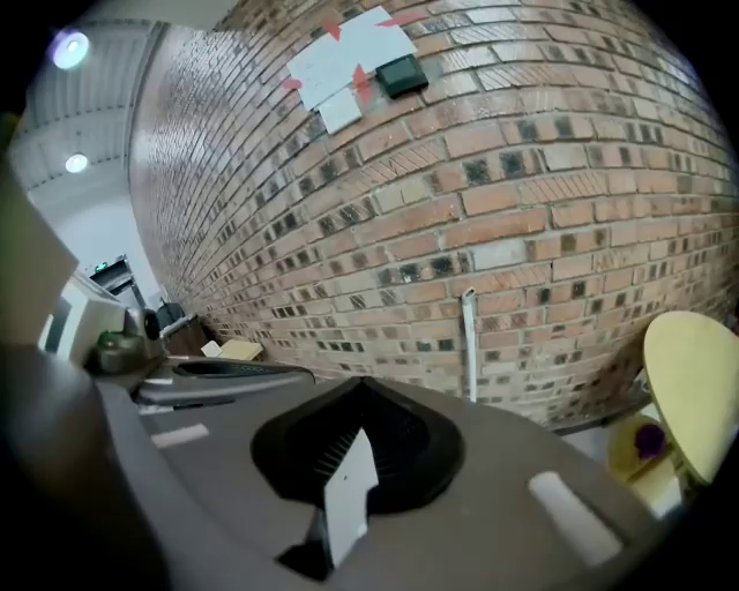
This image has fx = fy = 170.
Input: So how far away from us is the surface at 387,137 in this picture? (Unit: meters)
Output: 0.30 m
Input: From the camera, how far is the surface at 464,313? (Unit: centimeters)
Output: 40 cm
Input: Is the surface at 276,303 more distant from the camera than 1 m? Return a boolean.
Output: False
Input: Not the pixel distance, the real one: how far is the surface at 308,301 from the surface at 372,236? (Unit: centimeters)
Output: 34 cm
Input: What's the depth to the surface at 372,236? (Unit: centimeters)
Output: 42 cm
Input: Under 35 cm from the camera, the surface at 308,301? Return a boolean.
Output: False
